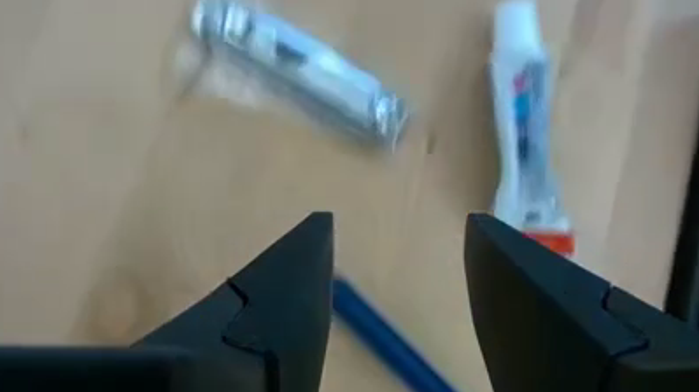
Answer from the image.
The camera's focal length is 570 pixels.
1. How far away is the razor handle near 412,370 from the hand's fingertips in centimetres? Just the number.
10
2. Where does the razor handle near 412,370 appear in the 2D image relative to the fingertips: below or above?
below
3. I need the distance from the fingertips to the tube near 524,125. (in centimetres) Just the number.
12
